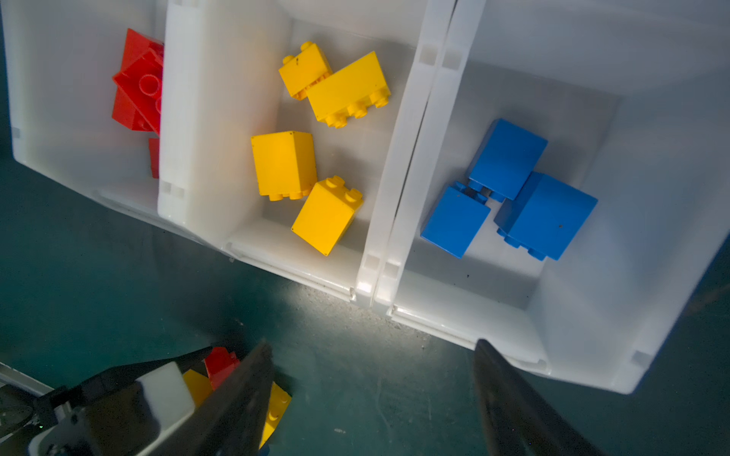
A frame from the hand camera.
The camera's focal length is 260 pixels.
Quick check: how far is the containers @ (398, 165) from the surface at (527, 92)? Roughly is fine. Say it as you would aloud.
one hundred fifteen millimetres
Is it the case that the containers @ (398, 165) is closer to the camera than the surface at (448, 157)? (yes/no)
yes
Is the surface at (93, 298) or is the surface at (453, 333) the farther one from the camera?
the surface at (93, 298)
